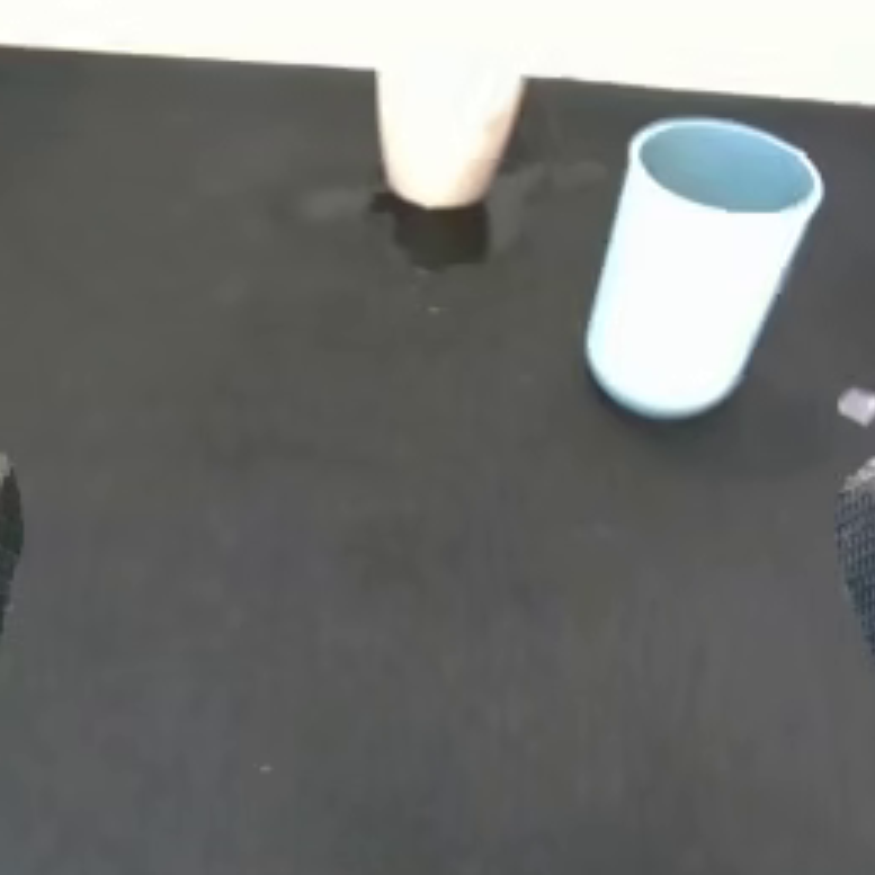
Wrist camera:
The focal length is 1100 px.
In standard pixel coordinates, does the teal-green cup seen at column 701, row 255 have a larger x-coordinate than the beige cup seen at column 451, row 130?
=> yes
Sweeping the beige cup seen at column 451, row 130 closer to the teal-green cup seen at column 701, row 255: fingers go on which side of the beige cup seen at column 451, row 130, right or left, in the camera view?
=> left
